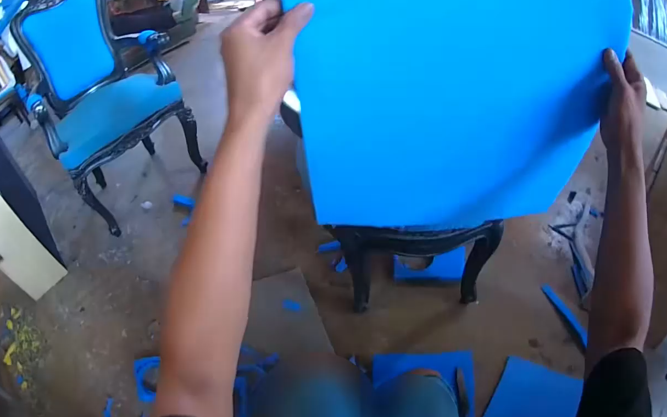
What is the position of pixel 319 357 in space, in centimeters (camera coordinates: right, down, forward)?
(-3.2, 42.6, 89.6)

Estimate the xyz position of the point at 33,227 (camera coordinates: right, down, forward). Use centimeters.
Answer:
(-148.2, 14.5, 119.0)

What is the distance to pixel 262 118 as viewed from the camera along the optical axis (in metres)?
0.27

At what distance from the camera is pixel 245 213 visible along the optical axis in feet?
0.94

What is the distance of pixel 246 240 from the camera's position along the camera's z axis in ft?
0.96

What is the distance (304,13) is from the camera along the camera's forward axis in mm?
275

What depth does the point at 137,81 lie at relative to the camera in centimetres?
132.7

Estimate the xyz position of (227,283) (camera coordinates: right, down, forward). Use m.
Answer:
(-0.091, 0.066, 0.279)

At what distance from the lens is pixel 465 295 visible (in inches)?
37.48

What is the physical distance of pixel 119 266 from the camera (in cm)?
115.4

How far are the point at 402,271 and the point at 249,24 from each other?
36.96 inches

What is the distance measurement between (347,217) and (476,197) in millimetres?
205

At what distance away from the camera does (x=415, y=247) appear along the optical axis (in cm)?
74.1

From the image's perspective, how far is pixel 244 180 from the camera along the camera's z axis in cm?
27.8

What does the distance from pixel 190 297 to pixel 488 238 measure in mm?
689
